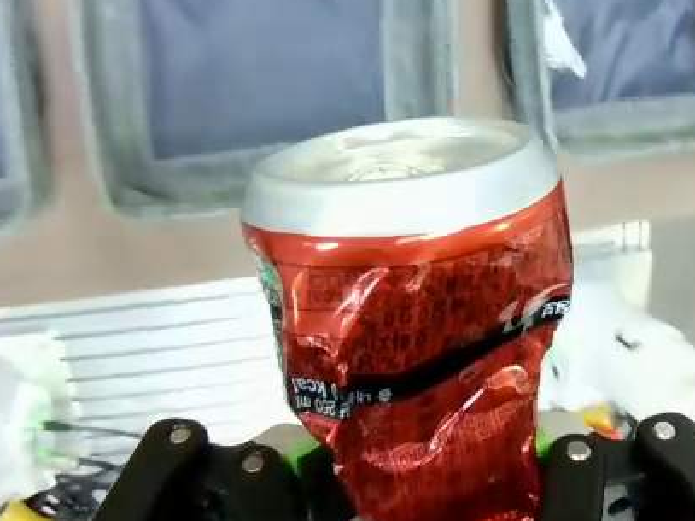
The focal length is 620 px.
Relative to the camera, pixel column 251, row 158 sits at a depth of 530 mm.
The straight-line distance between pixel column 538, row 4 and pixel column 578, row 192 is 225 mm.
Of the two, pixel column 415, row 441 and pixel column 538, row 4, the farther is pixel column 538, row 4.
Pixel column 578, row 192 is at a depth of 616 mm.
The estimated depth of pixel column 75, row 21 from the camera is 386 mm.
